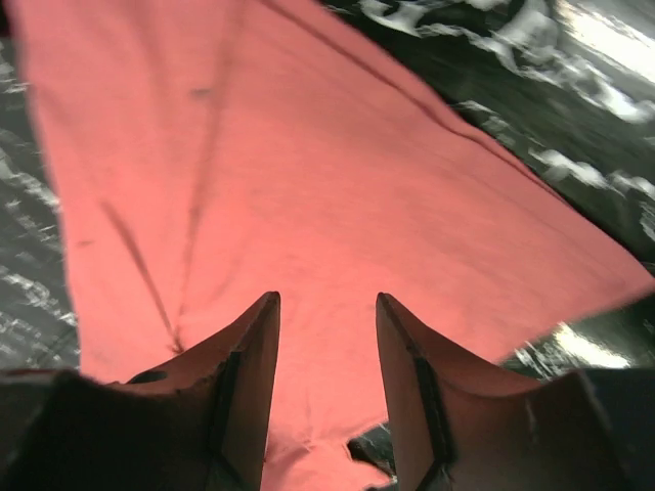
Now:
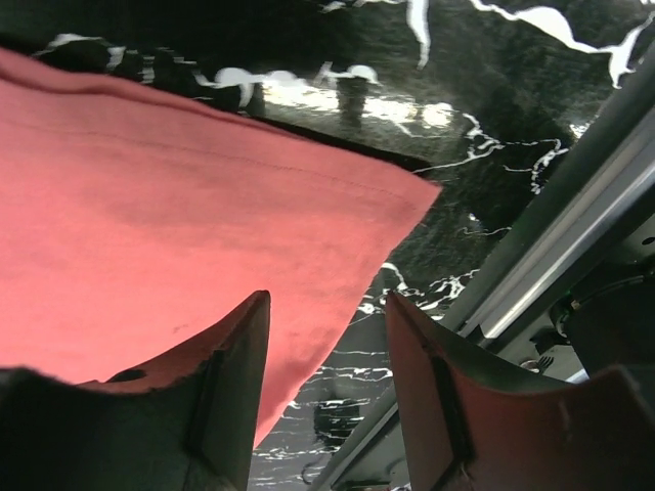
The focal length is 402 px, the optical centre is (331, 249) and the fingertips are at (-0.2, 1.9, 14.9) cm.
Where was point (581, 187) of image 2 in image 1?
out of view
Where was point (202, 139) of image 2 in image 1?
[509, 187]
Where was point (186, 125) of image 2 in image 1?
[505, 174]
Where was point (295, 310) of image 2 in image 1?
[474, 328]
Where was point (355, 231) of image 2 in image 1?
[565, 290]
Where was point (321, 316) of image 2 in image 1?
[491, 341]
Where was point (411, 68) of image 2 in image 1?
out of view
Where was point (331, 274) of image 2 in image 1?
[522, 314]
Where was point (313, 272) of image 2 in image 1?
[511, 307]
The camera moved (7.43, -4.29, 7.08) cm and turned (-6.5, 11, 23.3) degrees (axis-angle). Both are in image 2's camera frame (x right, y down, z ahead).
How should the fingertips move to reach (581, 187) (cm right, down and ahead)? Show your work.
Match in image 1: out of view, so can't triangulate
Depth ~ 20.3 cm
Right of the camera ~ 12.8 cm
Down from the camera ~ -3.2 cm
Offset = (right, down, depth) - fingertips = (12.8, -3.2, 20.3) - (-0.2, 1.9, 14.9) = (13.0, -5.1, 5.4) cm
Between the fingers? no
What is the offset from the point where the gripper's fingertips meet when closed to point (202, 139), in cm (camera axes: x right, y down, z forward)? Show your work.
Match in image 1: (509, 187)
Lens distortion: small
Corrected for the turn = (509, 187) rotated by (6.5, -11, -23.3) degrees = (383, 96)
Shift in x = 383 - 202 = 181 px
Pixels from centre = 383 - 331 = 52 px
Depth = (focal length * move right - pixels from centre * move ahead) / shift = (402 * 7.43 - 52 * 7.08) / 181 = (2986.86 - 368.16) / 181 = 2618.7 / 181 = 14.5 cm
Right of the camera = (x - centre x) * depth / focal length = (202 - 331) * 14.5 / 402 = -4.7 cm
Down from the camera = (y - centre y) * depth / focal length = (139 - 249) * 14.5 / 402 = -4.0 cm
Offset = (right, down, depth) - fingertips = (-4.7, -4.0, 14.5) - (-0.2, 1.9, 14.9) = (-4.5, -5.9, -0.4) cm
Between the fingers? no
